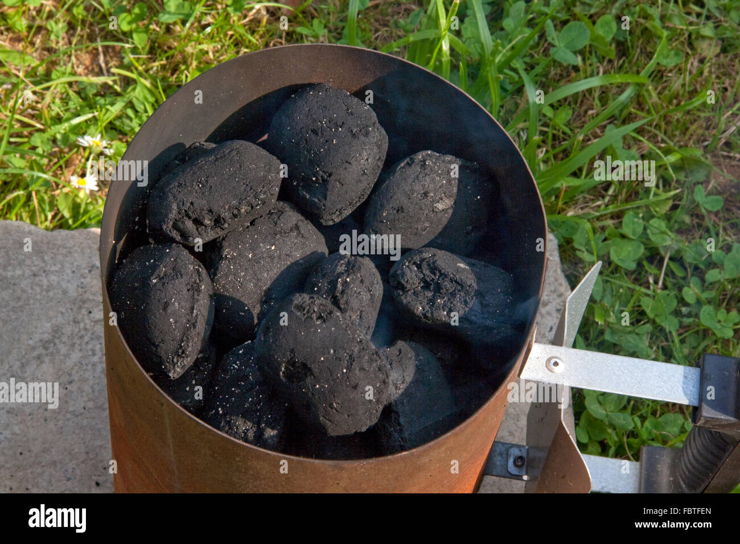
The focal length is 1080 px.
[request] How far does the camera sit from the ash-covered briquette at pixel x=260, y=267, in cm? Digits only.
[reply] 46.3
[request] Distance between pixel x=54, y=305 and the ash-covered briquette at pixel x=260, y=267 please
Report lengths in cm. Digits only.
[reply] 17.1
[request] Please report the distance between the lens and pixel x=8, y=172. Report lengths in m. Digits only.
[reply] 0.630
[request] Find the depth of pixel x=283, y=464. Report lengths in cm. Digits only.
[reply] 38.8
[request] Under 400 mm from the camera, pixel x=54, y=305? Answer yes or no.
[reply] No
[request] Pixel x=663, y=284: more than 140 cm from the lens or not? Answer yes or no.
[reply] No
